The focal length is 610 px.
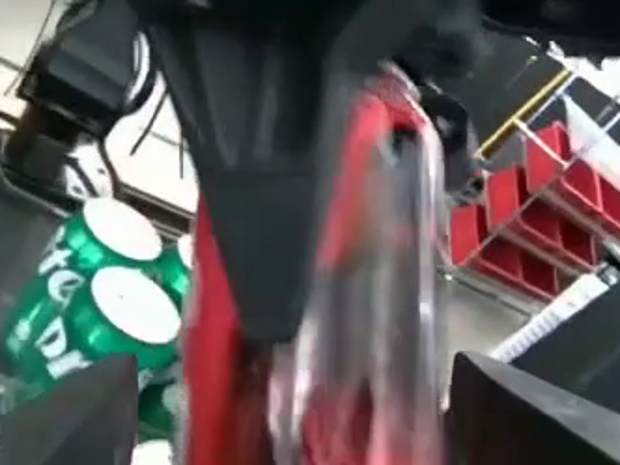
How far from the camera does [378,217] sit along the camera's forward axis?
0.141m

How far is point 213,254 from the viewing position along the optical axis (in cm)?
14.3

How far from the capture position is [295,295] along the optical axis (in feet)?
0.421

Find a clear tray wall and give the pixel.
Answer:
[389,310]

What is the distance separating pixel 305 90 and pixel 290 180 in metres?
0.020

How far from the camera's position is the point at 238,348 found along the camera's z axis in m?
0.129

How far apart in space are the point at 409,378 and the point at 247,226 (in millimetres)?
49

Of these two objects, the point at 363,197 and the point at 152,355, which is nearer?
the point at 363,197

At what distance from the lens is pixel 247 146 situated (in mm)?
134

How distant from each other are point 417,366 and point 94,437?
0.080 meters

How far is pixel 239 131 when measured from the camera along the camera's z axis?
0.443ft

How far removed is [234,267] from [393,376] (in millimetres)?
42

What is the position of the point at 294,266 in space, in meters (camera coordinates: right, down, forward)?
(-0.004, 0.007, 0.129)

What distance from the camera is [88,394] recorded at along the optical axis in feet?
0.259

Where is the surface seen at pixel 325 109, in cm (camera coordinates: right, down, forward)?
(0.3, -2.6, 13.2)

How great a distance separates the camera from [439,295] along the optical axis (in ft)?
0.481

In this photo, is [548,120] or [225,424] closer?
[225,424]

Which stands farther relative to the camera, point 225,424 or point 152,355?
point 152,355
